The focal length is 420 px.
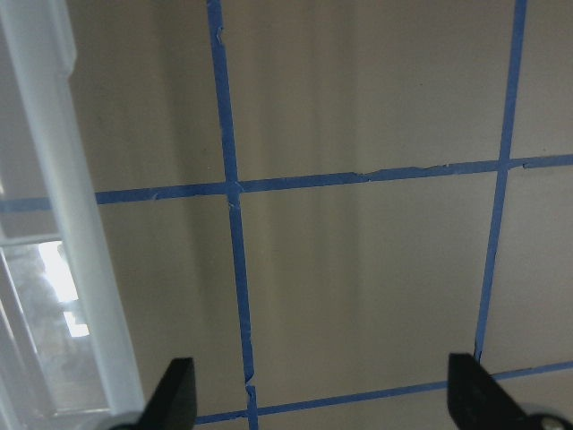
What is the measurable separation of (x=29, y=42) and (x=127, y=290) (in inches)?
10.77

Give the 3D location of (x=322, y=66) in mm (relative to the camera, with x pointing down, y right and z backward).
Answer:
(-113, 26, -318)

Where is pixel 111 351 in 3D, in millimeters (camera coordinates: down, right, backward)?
(50, -64, -151)

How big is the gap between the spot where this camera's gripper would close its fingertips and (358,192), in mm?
217

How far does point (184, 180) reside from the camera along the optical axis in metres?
0.33

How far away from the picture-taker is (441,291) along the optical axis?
40.6 cm

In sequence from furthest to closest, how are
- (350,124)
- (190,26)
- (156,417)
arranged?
(350,124) → (190,26) → (156,417)

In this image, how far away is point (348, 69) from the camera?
321mm

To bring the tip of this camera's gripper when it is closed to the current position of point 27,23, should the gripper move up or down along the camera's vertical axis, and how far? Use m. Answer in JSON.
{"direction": "up", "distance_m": 0.113}

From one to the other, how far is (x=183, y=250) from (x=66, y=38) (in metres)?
0.18

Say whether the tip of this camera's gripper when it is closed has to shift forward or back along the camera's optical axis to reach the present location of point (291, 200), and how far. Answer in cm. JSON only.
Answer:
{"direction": "forward", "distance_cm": 19.1}

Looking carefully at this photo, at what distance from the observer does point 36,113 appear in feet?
0.41

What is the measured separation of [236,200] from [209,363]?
166 millimetres

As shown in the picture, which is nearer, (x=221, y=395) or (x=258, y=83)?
(x=258, y=83)

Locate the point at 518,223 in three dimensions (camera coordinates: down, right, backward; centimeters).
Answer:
(0.8, 21.7, -39.1)

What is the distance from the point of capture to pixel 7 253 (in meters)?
0.33

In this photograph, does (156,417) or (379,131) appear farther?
(379,131)

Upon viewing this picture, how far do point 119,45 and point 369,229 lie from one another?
0.806 ft

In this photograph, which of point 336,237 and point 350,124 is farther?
point 336,237

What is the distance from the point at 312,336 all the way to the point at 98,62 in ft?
0.97

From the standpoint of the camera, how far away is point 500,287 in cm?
41.4

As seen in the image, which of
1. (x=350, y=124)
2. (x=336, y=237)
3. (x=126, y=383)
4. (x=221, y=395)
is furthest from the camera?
(x=221, y=395)

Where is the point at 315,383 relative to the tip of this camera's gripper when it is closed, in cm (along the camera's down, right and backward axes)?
(11.4, 1.6, -26.4)

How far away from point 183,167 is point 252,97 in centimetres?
7.7

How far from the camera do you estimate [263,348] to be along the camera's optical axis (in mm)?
400

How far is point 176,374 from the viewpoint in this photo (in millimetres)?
133

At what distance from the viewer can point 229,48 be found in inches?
11.98
